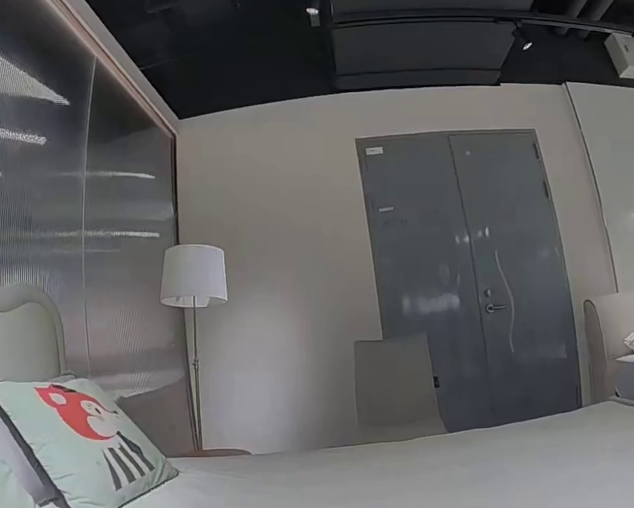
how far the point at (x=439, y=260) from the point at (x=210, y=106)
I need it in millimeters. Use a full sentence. The 3D distance between the point at (x=439, y=260) and the point at (x=210, y=106) comes to 2171mm.
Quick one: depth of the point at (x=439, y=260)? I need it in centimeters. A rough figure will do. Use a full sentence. The camera is separated from the point at (x=439, y=260) by 296cm.
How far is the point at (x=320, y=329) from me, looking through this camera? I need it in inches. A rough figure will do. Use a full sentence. From the lens, the point at (x=320, y=329) is about 113in away.
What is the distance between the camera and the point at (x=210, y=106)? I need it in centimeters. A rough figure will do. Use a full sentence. The point at (x=210, y=106) is at a depth of 336cm.
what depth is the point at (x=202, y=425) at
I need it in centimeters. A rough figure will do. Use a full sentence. From the viewpoint of this photo, the point at (x=202, y=425) is 271cm away.
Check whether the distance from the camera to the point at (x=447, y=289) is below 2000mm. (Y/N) N.
